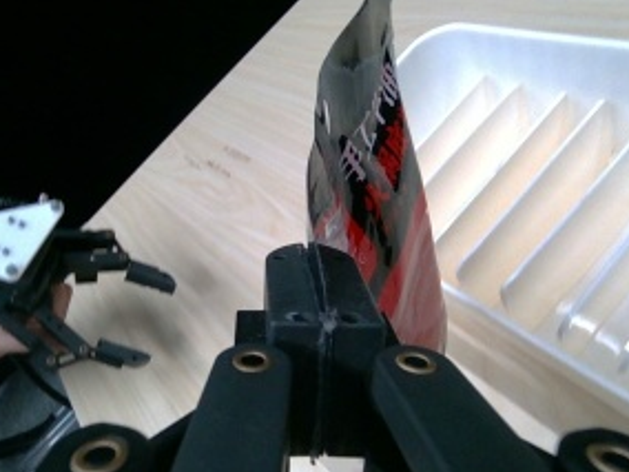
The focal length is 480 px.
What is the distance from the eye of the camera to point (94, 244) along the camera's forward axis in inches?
14.20

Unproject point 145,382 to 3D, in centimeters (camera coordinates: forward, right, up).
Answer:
(39.4, -14.5, -12.5)

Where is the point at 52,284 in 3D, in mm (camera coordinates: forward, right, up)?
(343, -199, -37)

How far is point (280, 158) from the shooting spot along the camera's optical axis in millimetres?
478

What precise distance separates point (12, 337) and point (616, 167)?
16.12 inches

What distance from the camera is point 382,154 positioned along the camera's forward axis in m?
0.115

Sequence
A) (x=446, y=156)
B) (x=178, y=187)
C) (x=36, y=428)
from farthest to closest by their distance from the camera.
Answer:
(x=36, y=428) → (x=178, y=187) → (x=446, y=156)

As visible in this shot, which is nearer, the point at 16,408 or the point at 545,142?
the point at 545,142

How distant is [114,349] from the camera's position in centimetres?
33.3

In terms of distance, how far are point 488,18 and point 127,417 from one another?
1.544ft

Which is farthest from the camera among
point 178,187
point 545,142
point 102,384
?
point 178,187

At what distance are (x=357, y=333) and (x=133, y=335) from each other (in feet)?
1.326

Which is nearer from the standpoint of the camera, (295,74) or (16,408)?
(295,74)

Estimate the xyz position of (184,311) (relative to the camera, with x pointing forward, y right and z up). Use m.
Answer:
(0.421, -0.117, -0.068)

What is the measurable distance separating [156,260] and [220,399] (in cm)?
44.5

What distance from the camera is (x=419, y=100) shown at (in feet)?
1.119

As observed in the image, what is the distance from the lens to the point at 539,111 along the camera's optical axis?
0.316 m

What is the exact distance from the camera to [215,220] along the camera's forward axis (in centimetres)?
46.9

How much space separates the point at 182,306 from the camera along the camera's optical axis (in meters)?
0.425

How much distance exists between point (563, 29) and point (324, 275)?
0.408 m

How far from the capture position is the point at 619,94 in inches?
10.78

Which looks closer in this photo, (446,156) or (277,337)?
(277,337)

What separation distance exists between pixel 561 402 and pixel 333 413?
0.231 m
